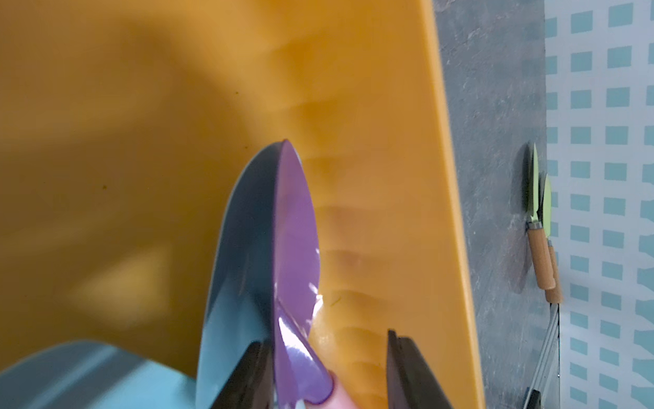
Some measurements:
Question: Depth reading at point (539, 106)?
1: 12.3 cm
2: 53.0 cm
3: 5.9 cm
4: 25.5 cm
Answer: 2

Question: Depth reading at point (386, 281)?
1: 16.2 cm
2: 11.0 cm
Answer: 1

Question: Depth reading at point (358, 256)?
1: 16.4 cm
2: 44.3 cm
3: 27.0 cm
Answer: 1

